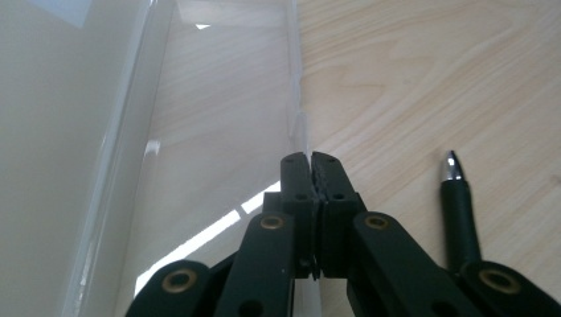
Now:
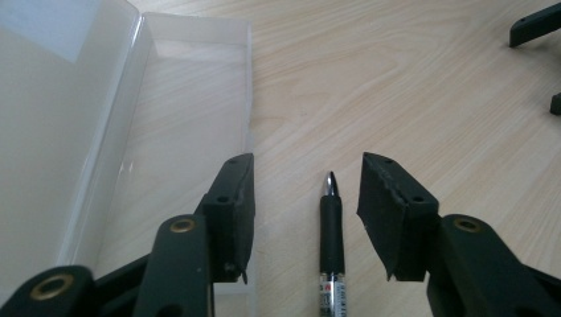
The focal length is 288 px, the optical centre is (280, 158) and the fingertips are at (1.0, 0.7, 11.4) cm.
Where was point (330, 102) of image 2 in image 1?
[436, 68]
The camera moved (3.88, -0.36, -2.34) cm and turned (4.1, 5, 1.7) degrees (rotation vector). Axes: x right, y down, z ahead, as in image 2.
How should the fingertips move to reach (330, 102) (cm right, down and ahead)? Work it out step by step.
Match in image 1: (436, 68)
Lens distortion: small
Without the rotation = (436, 68) rotated by (-4.1, -5, -1.7) degrees = (400, 89)
Disparity in x = 400 - 330 = 70 px
Pixels from centre = 400 - 280 = 120 px
Depth = (focal length × move right - pixels from centre × move ahead) / disparity = (288 × 3.88 - 120 × (-2.34)) / 70 = (1117.44 - (-280.8)) / 70 = 1398.24 / 70 = 20.0 cm
Right of the camera = (x - centre x) × depth / focal length = (330 - 280) × 20.0 / 288 = 3.5 cm
Down from the camera = (y - centre y) × depth / focal length = (102 - 158) × 20.0 / 288 = -3.9 cm
Offset = (right, down, depth) - fingertips = (3.5, -3.9, 20.0) - (1.0, 0.7, 11.4) = (2.5, -4.6, 8.6) cm
Would closing now pinch that exact spot? no
